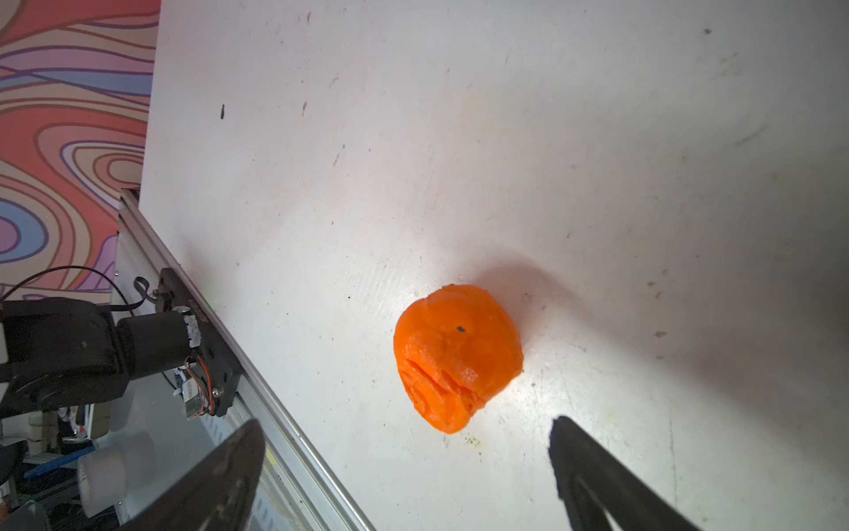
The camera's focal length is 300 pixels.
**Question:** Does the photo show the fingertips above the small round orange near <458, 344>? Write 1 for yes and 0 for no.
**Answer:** 0

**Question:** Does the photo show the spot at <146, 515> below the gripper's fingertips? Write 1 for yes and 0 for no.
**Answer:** 1

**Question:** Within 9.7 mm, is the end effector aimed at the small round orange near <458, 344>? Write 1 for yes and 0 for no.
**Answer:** 0

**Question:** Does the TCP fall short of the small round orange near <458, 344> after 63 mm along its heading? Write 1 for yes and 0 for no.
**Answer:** 0

